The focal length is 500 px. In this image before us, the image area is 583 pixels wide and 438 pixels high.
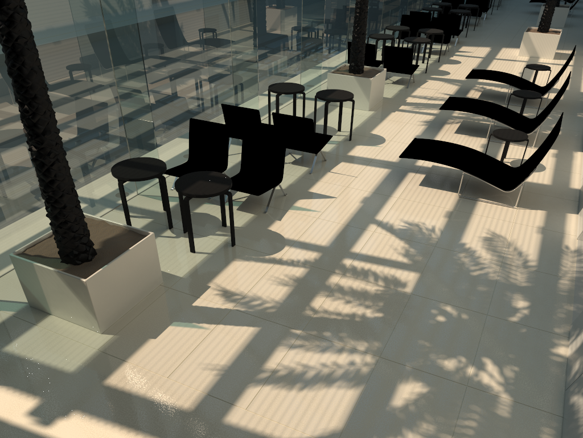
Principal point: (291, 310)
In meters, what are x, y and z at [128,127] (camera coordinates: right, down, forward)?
(-2.21, -2.49, 6.73)

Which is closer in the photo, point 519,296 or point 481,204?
point 519,296

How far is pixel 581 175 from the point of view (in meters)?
8.16

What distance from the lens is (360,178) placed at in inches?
314

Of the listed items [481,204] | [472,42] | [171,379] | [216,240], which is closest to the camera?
[171,379]

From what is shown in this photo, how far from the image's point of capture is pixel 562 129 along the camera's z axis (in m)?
9.94

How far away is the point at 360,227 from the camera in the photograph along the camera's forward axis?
6.72 m

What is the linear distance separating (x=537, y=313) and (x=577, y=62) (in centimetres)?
1307

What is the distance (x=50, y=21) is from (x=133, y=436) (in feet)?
14.9

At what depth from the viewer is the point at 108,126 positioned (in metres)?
6.51

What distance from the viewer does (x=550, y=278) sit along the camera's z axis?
19.1 ft

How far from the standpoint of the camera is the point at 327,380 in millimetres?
4507

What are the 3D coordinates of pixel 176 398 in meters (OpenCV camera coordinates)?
(-1.00, 0.76, 4.31)

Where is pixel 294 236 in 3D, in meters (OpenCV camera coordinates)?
(0.03, -0.97, 6.49)

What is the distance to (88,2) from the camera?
5717 millimetres

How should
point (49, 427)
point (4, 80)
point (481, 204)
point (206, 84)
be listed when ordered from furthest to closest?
point (206, 84) → point (481, 204) → point (4, 80) → point (49, 427)

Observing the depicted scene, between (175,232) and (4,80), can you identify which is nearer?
(4,80)

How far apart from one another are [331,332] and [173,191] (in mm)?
3880

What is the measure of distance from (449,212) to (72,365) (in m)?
5.31

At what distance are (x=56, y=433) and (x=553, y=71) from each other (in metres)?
15.3

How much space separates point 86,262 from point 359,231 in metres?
3.46

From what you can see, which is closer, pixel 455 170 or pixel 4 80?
pixel 4 80

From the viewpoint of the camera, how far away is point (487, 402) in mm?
4322
